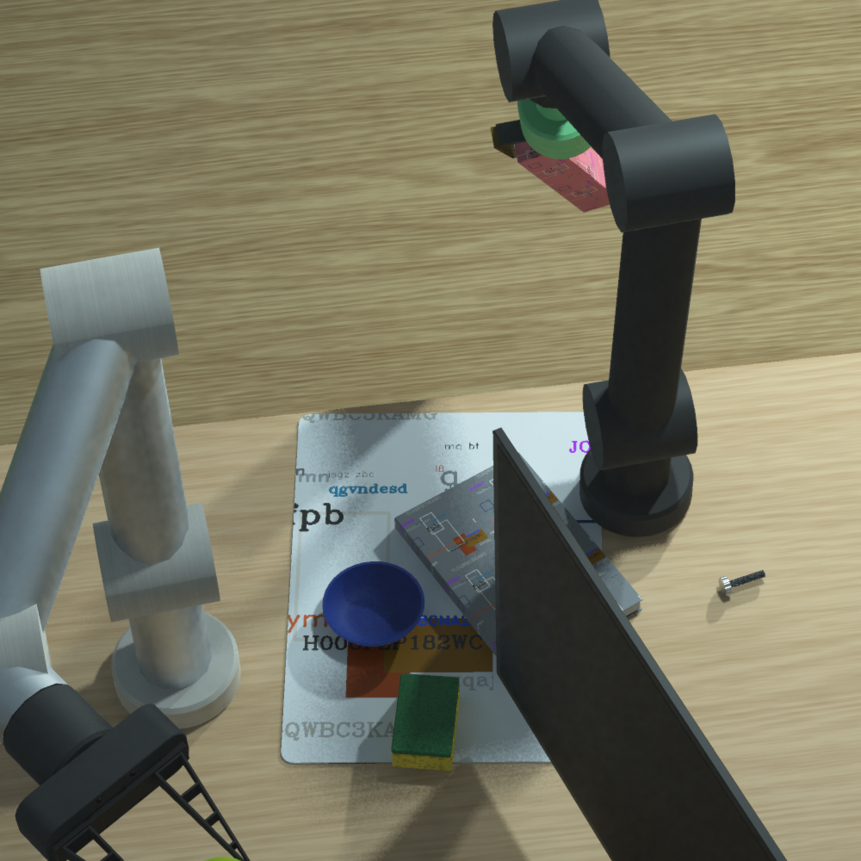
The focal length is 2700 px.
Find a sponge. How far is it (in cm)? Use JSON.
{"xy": [425, 721], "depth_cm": 255.7}
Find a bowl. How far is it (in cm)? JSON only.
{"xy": [373, 603], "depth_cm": 267.5}
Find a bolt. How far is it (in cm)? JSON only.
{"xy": [739, 581], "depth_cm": 267.1}
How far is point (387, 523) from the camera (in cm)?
274.0
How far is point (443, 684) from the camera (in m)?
2.58
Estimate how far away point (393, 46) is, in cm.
428.4
